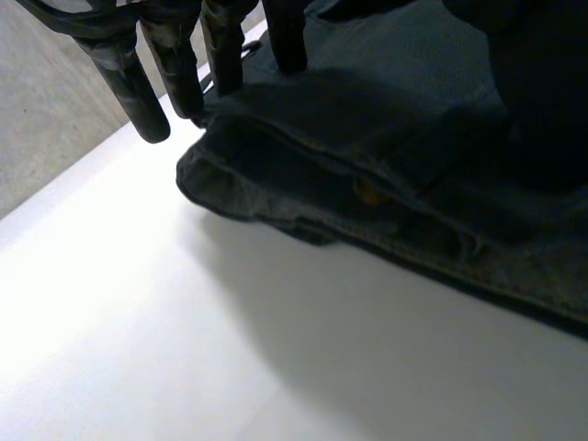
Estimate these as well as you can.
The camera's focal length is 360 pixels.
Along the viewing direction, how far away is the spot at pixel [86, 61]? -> I'd say 50.2 cm.
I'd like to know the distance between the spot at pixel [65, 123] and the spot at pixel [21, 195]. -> It's about 11.8 cm.
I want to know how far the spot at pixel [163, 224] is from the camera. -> The camera is 22.3 cm from the spot at pixel [163, 224].
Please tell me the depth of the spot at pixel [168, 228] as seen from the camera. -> It's 21.8 cm away.
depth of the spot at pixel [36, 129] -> About 49.0 cm from the camera.
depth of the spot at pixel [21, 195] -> The depth is 50.2 cm.
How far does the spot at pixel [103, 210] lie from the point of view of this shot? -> 30.0 cm.
